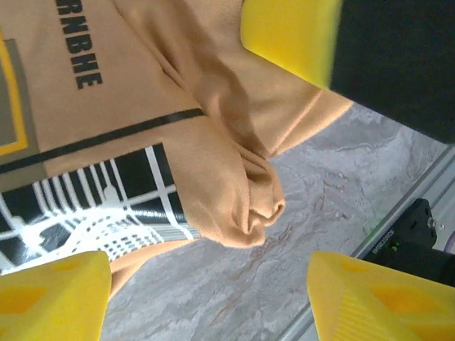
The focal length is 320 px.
<question>What tool-frame translation puts the tip on the cloth at (127, 102)? In mm, please. Positive means left and up and forward.</question>
<answer>(28, 38, 38)</answer>
